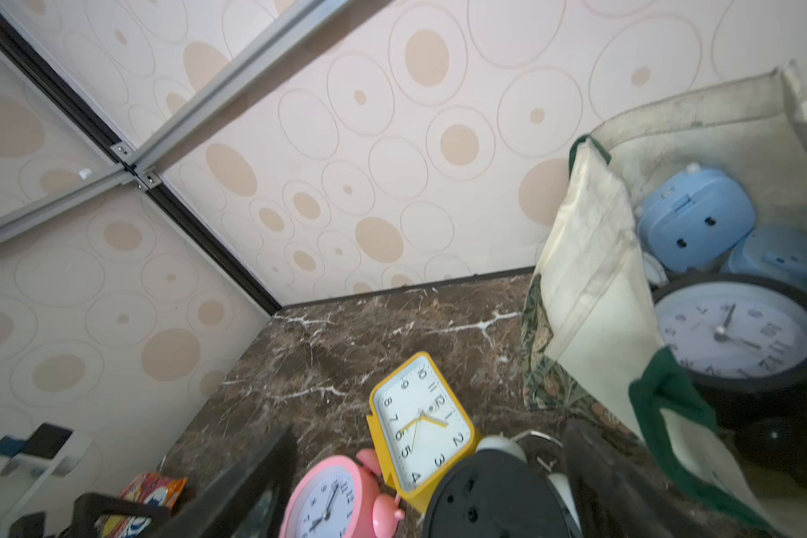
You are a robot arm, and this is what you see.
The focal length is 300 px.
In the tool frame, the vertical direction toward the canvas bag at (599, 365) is down.
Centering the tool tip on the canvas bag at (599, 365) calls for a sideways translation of 13.1 centimeters to the right.
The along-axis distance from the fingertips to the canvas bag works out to 11.6 centimeters.
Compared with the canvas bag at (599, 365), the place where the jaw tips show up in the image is lower.
